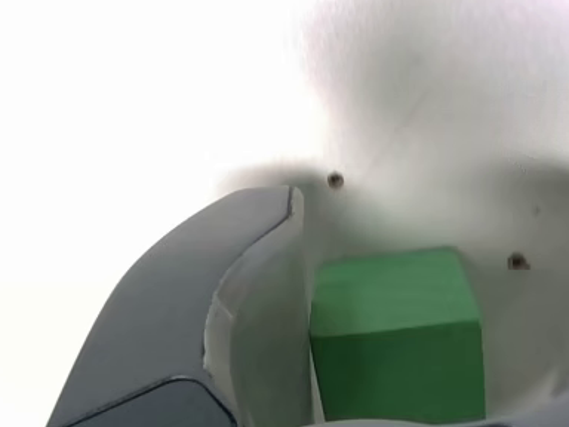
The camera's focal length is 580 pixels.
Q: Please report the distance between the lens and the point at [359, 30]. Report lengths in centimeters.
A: 14.6 cm.
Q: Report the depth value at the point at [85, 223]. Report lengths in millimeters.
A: 172 mm.
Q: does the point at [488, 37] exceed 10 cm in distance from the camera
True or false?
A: True.
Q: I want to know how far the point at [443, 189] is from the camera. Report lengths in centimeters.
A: 15.8 cm.
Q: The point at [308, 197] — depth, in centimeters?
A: 16.2 cm.
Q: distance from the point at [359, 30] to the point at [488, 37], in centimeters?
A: 3.2 cm.
